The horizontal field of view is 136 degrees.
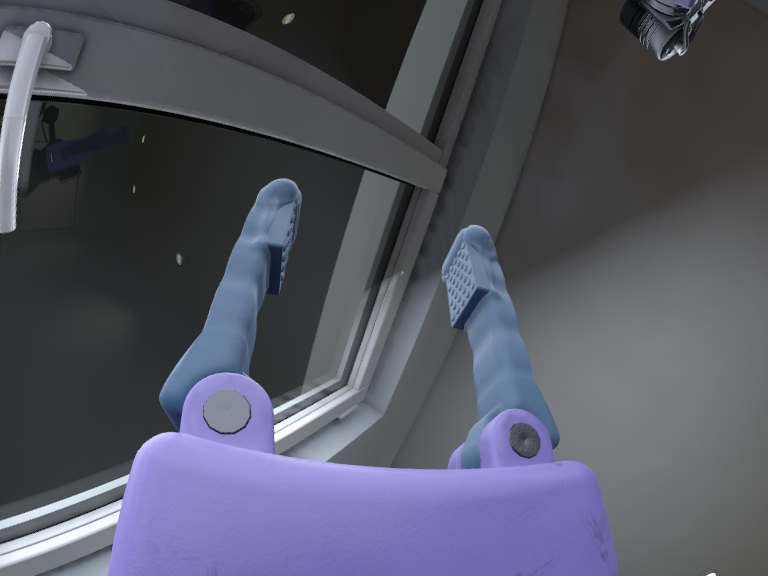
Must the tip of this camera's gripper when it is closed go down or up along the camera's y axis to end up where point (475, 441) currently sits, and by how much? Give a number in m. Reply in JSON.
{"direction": "down", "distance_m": 0.061}

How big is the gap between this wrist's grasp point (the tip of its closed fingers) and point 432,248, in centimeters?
67.6

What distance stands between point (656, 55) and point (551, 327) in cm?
105.0

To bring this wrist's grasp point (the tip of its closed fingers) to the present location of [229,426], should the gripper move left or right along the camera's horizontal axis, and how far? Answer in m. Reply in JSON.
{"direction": "left", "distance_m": 0.025}

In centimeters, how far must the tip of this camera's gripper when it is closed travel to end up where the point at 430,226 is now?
67.9

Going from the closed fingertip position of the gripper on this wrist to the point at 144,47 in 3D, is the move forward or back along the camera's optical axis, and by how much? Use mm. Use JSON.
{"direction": "forward", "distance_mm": 19}

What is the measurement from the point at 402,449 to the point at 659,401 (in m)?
1.223

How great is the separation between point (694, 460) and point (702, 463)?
5.6cm

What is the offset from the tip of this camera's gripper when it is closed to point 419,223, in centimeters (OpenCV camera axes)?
(8.1, -11.9, 57.1)

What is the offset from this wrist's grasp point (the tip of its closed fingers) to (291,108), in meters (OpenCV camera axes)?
(-0.098, -0.172, 0.173)

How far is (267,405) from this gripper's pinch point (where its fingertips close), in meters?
0.092

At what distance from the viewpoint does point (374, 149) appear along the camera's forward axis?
45.9cm

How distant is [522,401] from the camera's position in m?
0.076

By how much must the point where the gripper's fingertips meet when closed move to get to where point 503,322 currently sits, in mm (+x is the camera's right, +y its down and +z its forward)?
(41, 34, -35)

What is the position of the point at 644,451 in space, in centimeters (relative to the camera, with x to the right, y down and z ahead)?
(107.9, 67.7, 91.6)

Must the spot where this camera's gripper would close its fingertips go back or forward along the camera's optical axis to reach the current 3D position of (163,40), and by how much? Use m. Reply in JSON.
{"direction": "forward", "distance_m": 0.028}

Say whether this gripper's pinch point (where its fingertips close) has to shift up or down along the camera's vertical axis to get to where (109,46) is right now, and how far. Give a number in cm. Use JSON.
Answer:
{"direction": "up", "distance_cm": 15.5}

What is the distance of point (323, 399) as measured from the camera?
30.12 inches

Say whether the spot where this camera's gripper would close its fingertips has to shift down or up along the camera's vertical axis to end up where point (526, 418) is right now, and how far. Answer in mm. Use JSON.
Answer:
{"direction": "down", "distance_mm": 55}

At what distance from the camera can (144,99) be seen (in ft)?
0.584
